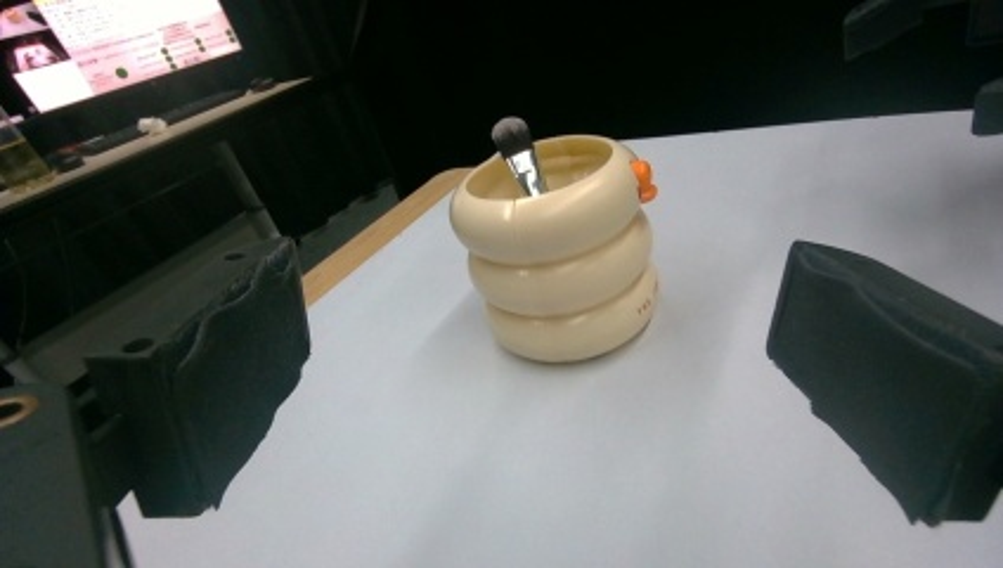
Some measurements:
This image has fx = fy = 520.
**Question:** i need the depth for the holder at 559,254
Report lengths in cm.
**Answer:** 24.4 cm

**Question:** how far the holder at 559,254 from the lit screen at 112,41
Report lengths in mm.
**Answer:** 1691 mm

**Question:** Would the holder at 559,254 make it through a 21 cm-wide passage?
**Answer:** yes

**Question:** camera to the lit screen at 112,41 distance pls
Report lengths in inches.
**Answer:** 54.2 in

